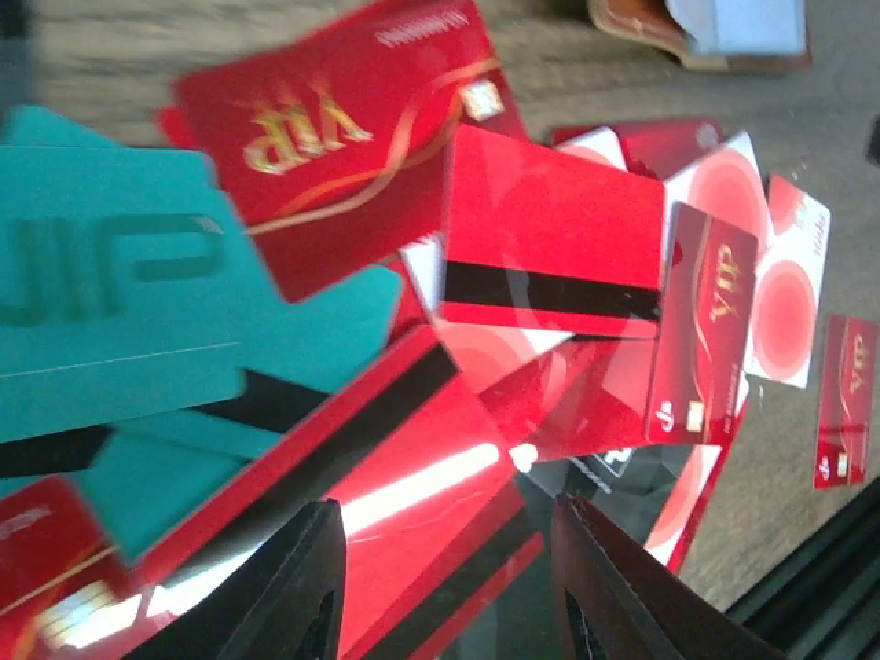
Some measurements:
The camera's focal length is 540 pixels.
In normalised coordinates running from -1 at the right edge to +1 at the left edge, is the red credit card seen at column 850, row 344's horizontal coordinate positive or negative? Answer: negative
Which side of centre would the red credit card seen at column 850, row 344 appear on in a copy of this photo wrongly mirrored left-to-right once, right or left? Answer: left
